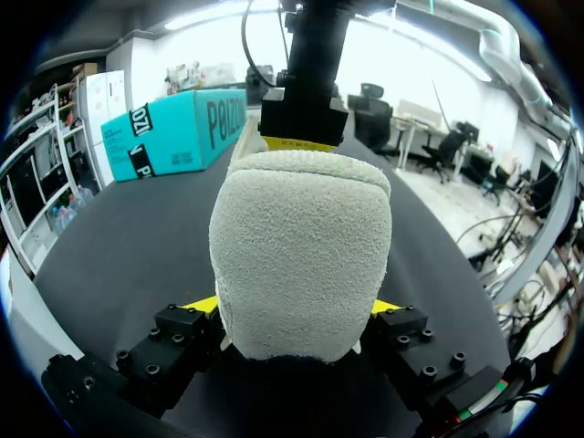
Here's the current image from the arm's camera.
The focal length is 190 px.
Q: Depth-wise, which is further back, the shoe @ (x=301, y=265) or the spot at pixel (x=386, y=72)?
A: the spot at pixel (x=386, y=72)
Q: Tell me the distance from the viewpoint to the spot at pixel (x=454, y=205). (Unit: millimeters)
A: 1865 millimeters
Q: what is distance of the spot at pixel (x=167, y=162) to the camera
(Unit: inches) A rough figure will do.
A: 12 inches
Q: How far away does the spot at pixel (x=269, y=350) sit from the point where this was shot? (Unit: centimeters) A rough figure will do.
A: 6 centimeters
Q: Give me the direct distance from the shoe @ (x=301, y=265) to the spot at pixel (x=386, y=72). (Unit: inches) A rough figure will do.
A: 143 inches
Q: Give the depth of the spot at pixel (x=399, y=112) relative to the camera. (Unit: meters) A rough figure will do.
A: 2.57 meters
